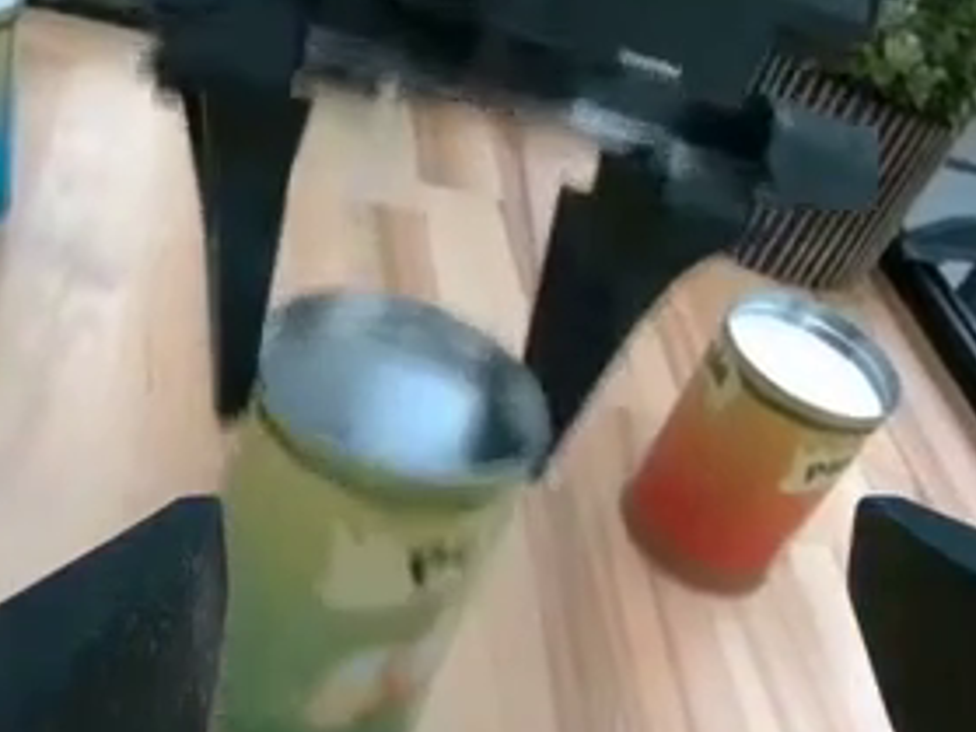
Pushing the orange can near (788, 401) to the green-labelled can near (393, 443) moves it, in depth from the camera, closer
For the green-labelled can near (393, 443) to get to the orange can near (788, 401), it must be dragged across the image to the right.
